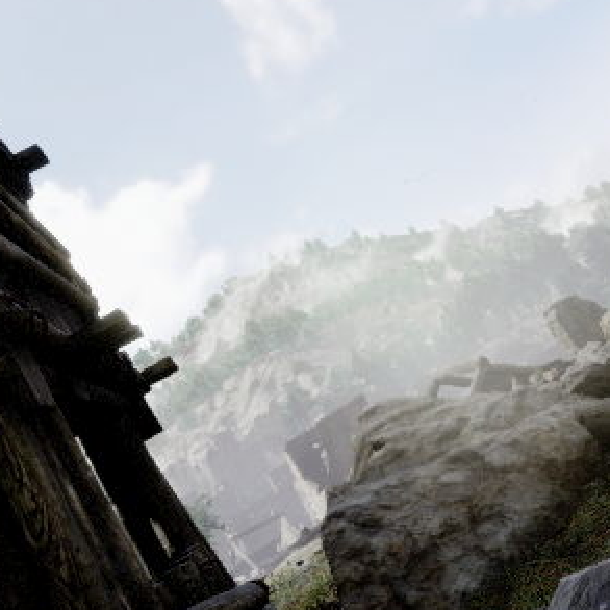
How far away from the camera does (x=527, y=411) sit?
261 inches

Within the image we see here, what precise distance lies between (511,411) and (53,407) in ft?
14.4

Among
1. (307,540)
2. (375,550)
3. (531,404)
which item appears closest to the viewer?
(375,550)

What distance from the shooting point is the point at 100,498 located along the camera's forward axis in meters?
4.17

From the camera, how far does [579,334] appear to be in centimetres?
2996

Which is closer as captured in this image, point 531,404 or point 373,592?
point 373,592

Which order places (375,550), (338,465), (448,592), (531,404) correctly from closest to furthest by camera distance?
(448,592)
(375,550)
(531,404)
(338,465)

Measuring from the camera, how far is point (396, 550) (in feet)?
16.2

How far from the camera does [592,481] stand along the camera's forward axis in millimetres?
5275

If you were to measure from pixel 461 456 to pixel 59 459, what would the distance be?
11.2ft

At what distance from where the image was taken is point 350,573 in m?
4.82

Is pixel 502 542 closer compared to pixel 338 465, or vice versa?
pixel 502 542

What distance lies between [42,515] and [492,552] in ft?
9.68

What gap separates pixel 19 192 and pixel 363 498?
208 inches

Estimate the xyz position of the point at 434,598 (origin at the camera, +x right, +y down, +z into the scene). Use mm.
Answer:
(811, 1861, 4483)

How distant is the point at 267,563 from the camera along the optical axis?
57.2 m

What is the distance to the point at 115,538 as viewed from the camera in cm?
407

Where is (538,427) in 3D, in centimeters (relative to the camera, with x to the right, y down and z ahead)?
(192, 100, 574)

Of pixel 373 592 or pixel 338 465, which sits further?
pixel 338 465

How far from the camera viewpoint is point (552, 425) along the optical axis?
579 centimetres

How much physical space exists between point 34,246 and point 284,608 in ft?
15.3

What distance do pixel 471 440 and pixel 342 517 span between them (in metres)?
1.68

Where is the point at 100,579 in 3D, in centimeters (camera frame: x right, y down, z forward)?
(-109, 144, 359)
